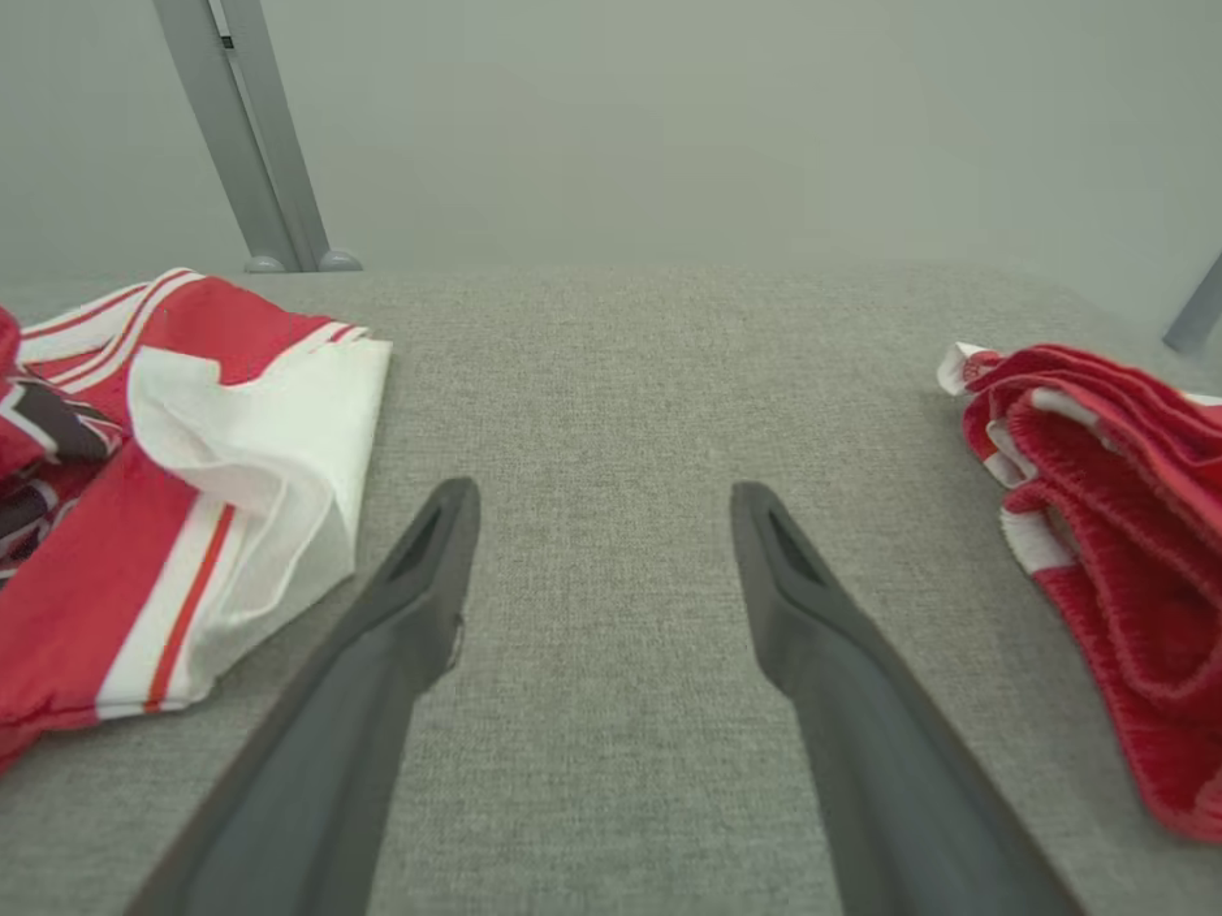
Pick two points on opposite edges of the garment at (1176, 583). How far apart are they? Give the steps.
Actual size: about 9.2 cm
Endpoints: (1176, 392), (1176, 829)
Apparent size = 829 - 392 = 437 px
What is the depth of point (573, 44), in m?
0.502
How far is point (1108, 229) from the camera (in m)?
0.624
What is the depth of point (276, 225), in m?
0.592
